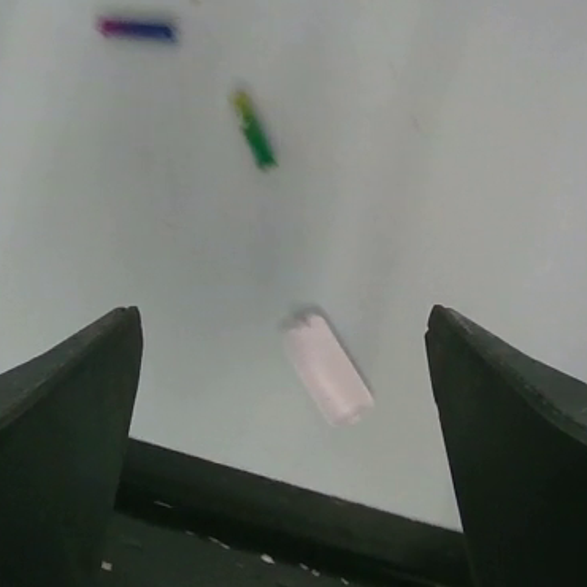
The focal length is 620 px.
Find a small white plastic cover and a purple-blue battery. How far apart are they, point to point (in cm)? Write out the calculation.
Small white plastic cover: at (329, 373), depth ≈ 34.5 cm
Purple-blue battery: at (113, 26), depth ≈ 34.4 cm
Gap in the image plane ≈ 22.7 cm
Depth gap = 34.5 - 34.4 = 0.1 cm
Straight-line distance = √(gap in the image plane² + depth gap²) = √(22.7² + 0.1²) = 22.7 cm
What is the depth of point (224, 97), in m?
0.35
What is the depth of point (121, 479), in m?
0.35
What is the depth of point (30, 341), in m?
0.35
